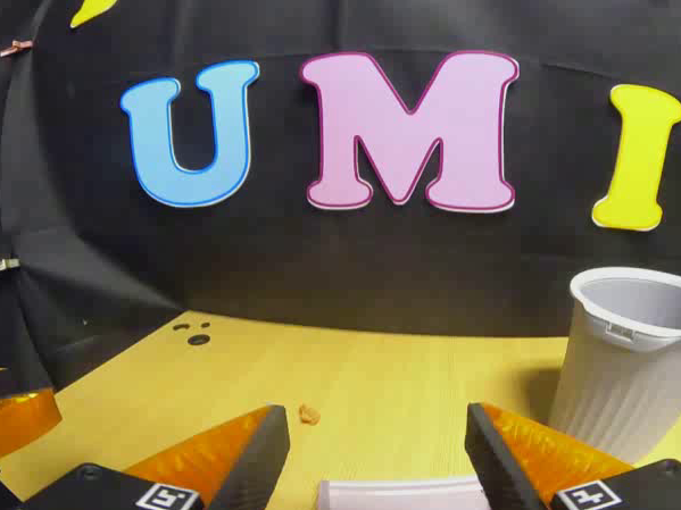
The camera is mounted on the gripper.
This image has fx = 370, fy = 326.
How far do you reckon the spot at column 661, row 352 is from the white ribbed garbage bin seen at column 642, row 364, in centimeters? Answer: 2.3 centimeters
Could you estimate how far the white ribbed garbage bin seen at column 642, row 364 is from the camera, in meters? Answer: 0.242 meters
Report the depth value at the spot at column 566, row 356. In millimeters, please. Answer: 363 millimeters
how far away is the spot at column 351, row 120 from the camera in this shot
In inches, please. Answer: 23.1 inches
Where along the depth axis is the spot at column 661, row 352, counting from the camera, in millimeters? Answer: 227 millimeters
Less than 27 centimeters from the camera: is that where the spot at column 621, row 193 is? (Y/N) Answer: N
